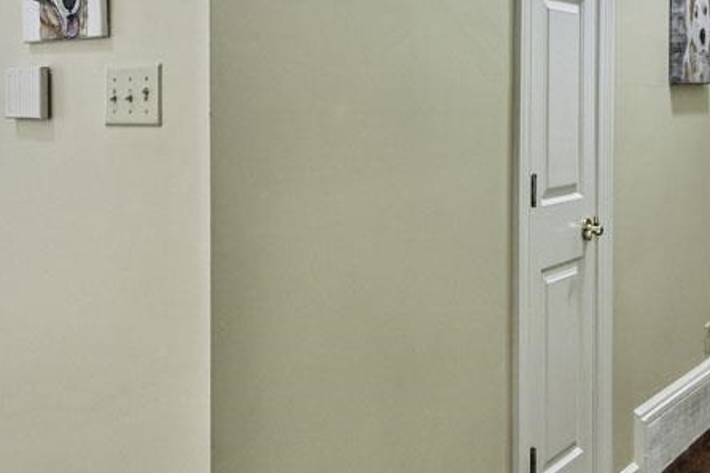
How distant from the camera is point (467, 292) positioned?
2207 mm

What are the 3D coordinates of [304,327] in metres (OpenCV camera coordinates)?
(-0.09, 0.17, 1.69)

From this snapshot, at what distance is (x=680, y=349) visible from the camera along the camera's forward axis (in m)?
3.67

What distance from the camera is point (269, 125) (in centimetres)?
158

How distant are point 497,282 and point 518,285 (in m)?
0.08

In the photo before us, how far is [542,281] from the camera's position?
2.55m

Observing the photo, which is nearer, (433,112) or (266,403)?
(266,403)

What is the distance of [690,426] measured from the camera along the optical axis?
3685mm

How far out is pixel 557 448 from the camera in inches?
106

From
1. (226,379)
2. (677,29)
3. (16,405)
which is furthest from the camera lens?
(677,29)

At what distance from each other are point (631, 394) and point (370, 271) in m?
1.67

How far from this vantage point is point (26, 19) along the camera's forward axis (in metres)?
1.77

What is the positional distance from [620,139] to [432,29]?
124 centimetres

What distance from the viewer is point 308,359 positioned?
1.70 metres

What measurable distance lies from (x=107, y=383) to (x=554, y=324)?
54.9 inches

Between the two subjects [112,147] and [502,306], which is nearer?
[112,147]

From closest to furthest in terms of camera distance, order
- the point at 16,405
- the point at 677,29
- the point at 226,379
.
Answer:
the point at 226,379 < the point at 16,405 < the point at 677,29

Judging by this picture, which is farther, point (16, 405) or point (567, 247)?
point (567, 247)

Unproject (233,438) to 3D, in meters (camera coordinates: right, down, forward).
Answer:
(-0.21, 0.34, 1.53)

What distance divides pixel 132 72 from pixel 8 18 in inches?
17.6

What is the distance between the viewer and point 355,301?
5.99ft

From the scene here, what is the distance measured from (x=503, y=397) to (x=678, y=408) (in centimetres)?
144

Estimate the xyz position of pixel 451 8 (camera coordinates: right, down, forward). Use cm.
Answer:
(20, -50, 211)
